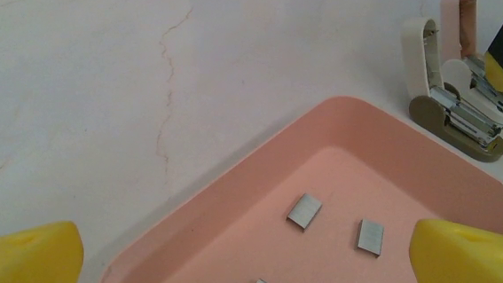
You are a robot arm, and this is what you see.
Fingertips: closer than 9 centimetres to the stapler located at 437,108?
no
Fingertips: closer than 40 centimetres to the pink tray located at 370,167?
yes
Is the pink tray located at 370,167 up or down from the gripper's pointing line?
down
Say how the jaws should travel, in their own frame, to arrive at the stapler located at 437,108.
13.7 centimetres to the right / 3.4 centimetres down / 15.2 centimetres forward
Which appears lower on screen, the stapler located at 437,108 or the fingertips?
the fingertips
